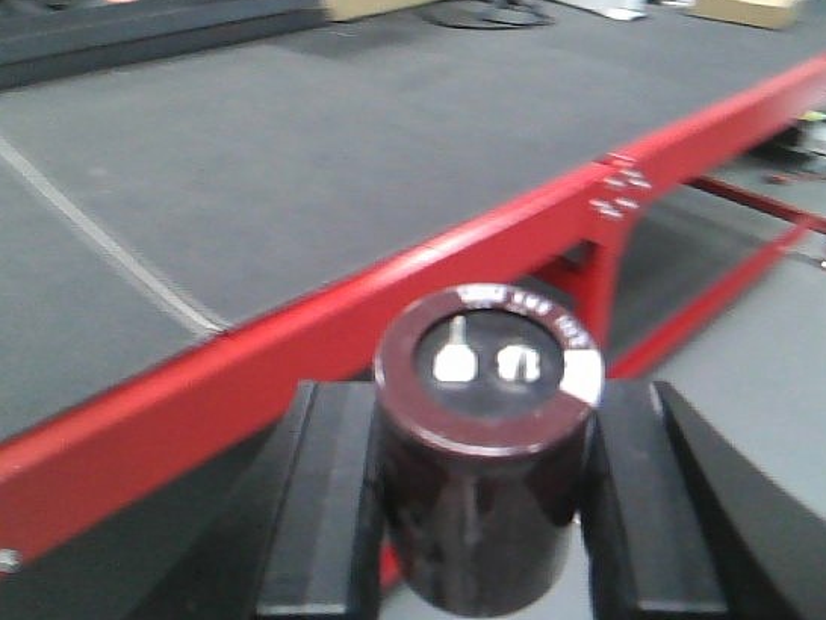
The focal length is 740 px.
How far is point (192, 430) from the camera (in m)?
0.62
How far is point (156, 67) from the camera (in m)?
1.24
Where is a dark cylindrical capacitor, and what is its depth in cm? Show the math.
Pixel: (486, 401)
Edges: (372, 428), (587, 469)
Size in pixels = √((587 − 372)² + (469 − 428)²) = 219 px
True size ≈ 3.0 cm
Depth = focal length × true size ÷ size in pixels = 740 × 3.0 ÷ 219 = 10.1 cm
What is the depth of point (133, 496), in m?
0.61
